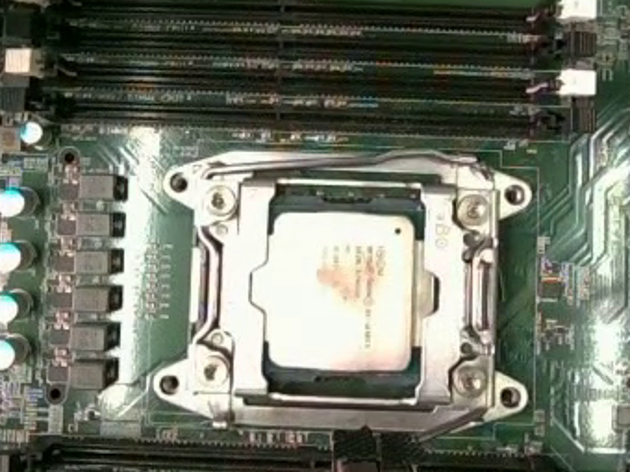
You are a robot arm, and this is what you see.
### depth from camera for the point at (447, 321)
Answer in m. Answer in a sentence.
From the viewpoint of this photo, the point at (447, 321) is 0.198 m away.

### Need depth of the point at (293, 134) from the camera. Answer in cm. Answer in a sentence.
The estimated depth of the point at (293, 134) from the camera is 20.5 cm.

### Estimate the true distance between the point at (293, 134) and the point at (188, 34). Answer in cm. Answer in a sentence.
The Euclidean distance from the point at (293, 134) to the point at (188, 34) measures 4.1 cm.

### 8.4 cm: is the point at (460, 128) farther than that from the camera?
yes

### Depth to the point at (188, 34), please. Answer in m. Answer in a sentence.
From where the picture was taken, the point at (188, 34) is about 0.204 m away.

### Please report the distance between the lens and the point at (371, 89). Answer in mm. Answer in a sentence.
The range from the camera to the point at (371, 89) is 203 mm.

